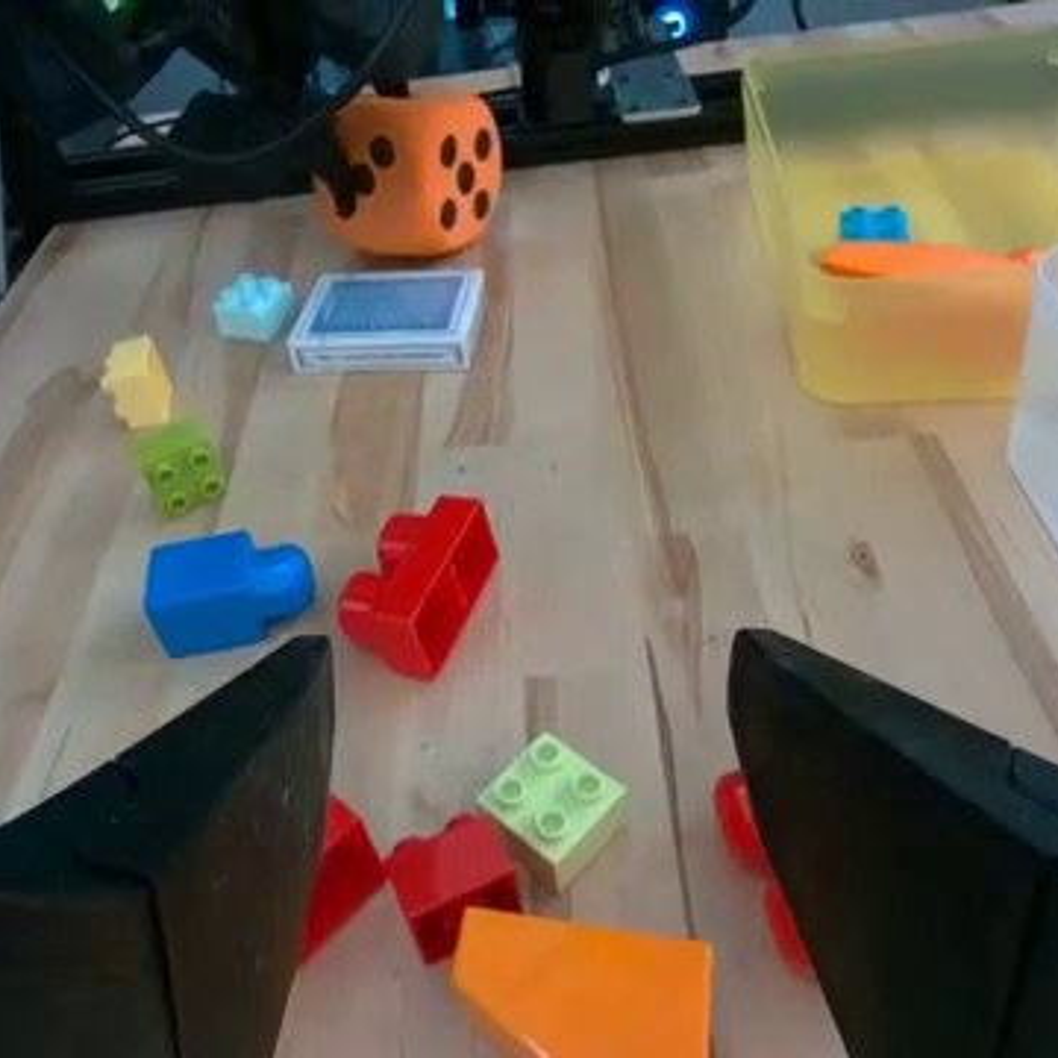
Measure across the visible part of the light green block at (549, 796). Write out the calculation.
True size ≈ 3.5 cm
Edges: (514, 761), (602, 849)
Size in pixels = √((602 − 514)² + (849 − 761)²) = 124 px
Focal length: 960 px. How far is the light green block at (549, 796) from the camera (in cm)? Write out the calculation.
Depth = focal length × true size / size in pixels = 960 × 3.5 / 124 = 27.1 cm
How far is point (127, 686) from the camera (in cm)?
35.7
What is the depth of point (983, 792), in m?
0.07
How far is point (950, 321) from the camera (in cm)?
38.7
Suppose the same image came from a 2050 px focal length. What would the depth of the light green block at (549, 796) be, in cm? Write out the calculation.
Depth = focal length × true size / size in pixels = 2050 × 3.5 / 124 = 57.9 cm
